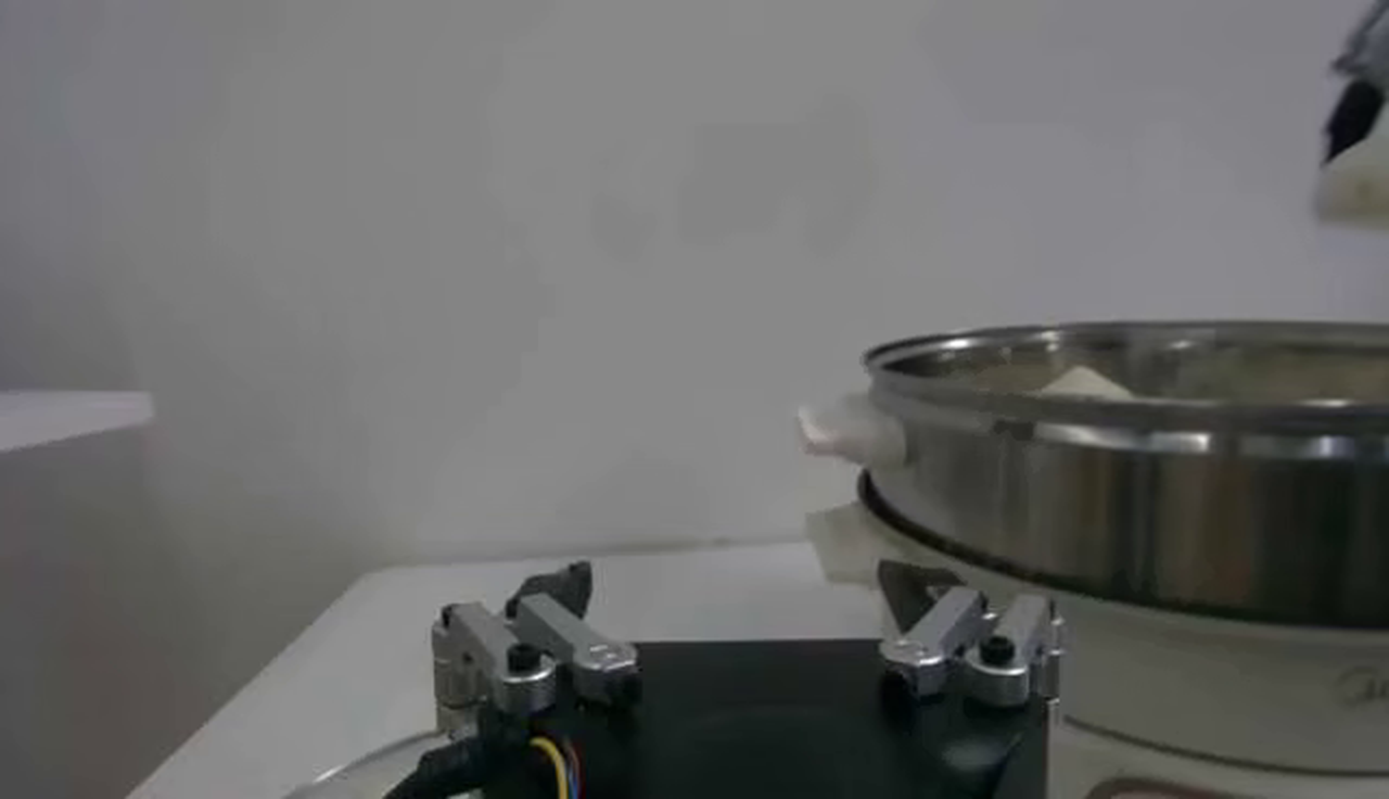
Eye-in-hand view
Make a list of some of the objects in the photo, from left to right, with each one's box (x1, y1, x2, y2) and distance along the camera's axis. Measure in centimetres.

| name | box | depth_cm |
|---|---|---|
| white shelf | [0, 391, 152, 452] | 40.4 |
| stainless steel steamer pot | [801, 321, 1389, 627] | 21.9 |
| white electric cooker | [807, 504, 1389, 799] | 24.7 |

